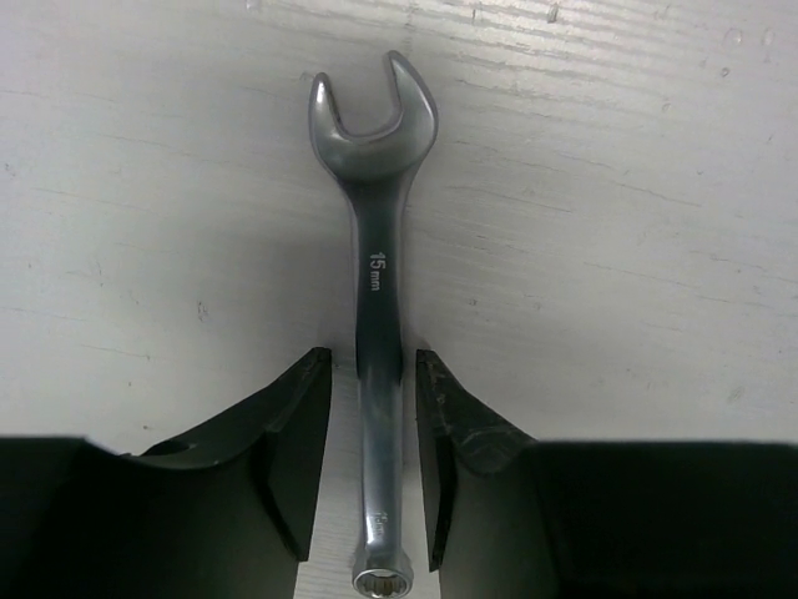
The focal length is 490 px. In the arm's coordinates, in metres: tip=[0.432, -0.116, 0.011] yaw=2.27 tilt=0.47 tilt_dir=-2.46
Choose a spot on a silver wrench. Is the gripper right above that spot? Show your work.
Silver wrench: at (375, 165)
Going straight down, the gripper lands at: (371, 359)
Gap right in the picture ≈ 0.002 m
Gap up in the picture ≈ 0.058 m
Picture right, in the arm's axes = (cos(yaw), sin(yaw)) = (cos(2.27), sin(2.27)) = (-0.644, 0.765)
Picture up, in the arm's axes = (-sin(yaw), cos(yaw)) = (-0.765, -0.644)
Move = gap right × picture right + gap up × picture up = 0.002 × (-0.644, 0.765) + 0.058 × (-0.765, -0.644) = (-0.046, -0.036) m
Target = tip + move = (0.432, -0.116) + (-0.046, -0.036) = (0.386, -0.152) m
Distance to move = √((-0.046)² + (-0.036)²) = 0.058 m
Lined up (within 0.02 m)? 0.058 ≥ 0.02, so no
